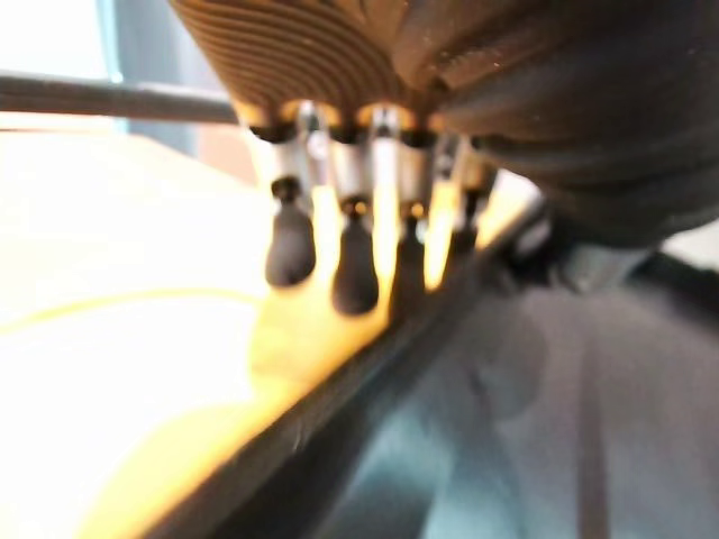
[INFO] greater camera distance (the surface at column 465, row 448, the surface at column 634, row 414): surface at column 634, row 414
[INFO] greater camera distance (the surface at column 665, row 135, the surface at column 604, row 337): surface at column 604, row 337
[INFO] the surface at column 230, row 289 observed depth (millimetres): 161
[INFO] the surface at column 465, row 448 ↔ the surface at column 634, row 414 distance (millimetres): 96
[INFO] sensor-to-surface at column 20, row 157 distance (millimetres): 204
[INFO] depth of the surface at column 306, row 268 (millimetres): 102
[INFO] 3D dist the surface at column 230, row 289 to the surface at column 306, row 268 (millimetres): 76
[INFO] Distance (the surface at column 604, row 337, the surface at column 20, row 157) (millimetres): 346
